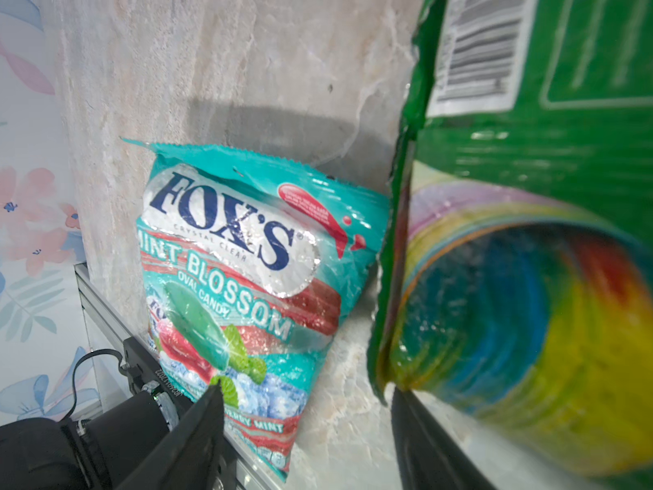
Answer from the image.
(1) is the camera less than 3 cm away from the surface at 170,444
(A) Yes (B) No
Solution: B
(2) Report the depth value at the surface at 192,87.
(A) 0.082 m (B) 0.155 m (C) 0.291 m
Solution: B
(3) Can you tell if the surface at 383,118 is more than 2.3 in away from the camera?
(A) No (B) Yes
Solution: B
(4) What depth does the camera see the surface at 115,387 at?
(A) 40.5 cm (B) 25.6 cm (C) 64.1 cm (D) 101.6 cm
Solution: A
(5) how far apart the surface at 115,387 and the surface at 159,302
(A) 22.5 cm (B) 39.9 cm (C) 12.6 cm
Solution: B
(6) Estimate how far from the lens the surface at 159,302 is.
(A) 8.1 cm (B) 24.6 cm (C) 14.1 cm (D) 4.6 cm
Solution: C
